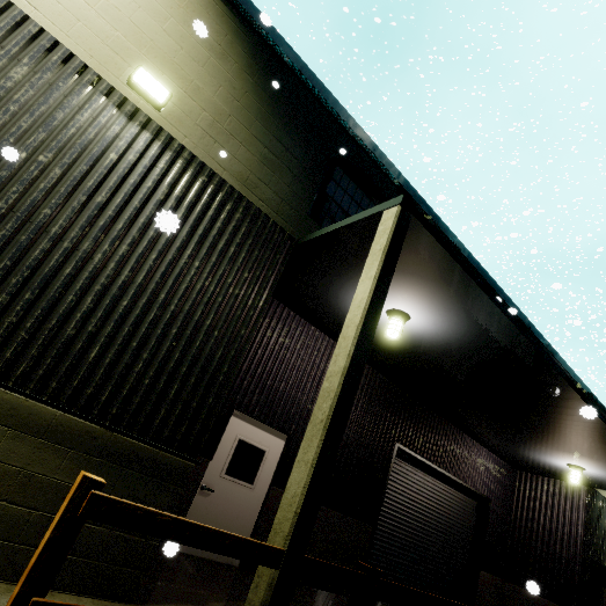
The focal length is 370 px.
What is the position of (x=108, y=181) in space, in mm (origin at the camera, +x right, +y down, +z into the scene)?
(-2272, -1416, 4192)

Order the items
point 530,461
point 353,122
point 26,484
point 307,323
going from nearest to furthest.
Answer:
point 26,484, point 353,122, point 307,323, point 530,461

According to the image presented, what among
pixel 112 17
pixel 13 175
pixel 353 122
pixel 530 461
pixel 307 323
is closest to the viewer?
pixel 13 175

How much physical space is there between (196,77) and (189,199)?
1794mm

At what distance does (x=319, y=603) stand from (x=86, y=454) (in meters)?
5.65

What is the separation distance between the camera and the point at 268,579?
280cm

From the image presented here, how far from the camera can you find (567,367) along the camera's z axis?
38.0ft

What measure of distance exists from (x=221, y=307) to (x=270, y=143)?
2.74m

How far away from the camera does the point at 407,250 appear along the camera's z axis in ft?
16.3

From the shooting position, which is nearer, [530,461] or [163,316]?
[163,316]

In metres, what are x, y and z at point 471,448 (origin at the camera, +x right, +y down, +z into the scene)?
(5.18, 4.54, 11.82)

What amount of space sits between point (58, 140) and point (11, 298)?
5.88ft

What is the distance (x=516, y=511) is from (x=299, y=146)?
13606 mm

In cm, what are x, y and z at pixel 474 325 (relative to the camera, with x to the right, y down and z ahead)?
(266, 35, 598)

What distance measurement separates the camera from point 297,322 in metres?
8.18

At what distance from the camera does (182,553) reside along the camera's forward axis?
616 cm

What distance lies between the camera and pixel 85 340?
12.6ft

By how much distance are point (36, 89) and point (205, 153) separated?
1.95 metres

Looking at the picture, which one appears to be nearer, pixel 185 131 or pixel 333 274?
pixel 185 131

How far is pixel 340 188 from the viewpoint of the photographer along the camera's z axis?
682 cm

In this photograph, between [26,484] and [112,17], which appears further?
[112,17]

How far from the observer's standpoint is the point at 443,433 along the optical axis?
36.2 ft

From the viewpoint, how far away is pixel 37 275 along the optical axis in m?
3.65
